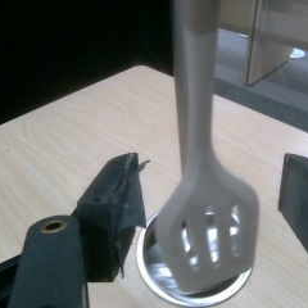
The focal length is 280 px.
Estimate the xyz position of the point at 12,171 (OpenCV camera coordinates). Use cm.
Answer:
(-23.8, 2.9, 50.0)

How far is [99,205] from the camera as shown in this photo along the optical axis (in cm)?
7.1

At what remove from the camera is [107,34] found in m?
0.839

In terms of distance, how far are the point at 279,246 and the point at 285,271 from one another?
0.032m

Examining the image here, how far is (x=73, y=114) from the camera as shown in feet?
2.014

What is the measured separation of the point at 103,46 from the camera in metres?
0.846

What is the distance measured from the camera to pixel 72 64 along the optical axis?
806mm

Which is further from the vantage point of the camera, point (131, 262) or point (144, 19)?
point (144, 19)

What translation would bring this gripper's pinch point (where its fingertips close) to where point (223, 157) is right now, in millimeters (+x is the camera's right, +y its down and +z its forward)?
(101, -1, 365)

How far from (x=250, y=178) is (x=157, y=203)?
0.153 meters

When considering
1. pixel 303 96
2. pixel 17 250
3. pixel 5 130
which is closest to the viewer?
pixel 17 250

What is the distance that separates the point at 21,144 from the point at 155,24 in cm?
61.2

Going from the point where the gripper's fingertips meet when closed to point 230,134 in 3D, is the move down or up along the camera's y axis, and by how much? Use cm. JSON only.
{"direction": "up", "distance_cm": 4.5}

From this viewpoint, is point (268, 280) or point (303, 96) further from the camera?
point (303, 96)

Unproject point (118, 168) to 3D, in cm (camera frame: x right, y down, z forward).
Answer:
(-1.1, 0.5, 9.0)

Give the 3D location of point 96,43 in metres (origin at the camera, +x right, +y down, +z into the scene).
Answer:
(-0.163, -0.323, 0.830)

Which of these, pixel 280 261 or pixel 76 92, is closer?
pixel 280 261

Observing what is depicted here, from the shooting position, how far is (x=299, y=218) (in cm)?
8.5

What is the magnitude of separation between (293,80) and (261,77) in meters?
0.250

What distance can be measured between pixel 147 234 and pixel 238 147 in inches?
9.15

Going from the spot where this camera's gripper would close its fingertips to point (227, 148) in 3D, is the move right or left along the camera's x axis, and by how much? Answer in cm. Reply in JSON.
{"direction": "right", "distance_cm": 11.2}

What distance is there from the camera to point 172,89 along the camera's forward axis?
66.1 centimetres

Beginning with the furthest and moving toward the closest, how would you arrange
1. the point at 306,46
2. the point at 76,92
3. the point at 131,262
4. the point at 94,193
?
the point at 306,46
the point at 76,92
the point at 131,262
the point at 94,193

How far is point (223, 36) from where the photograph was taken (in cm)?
279.3

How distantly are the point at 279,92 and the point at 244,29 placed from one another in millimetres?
509

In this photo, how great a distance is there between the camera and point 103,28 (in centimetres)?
82.6

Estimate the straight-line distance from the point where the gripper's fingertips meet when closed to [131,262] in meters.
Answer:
0.275
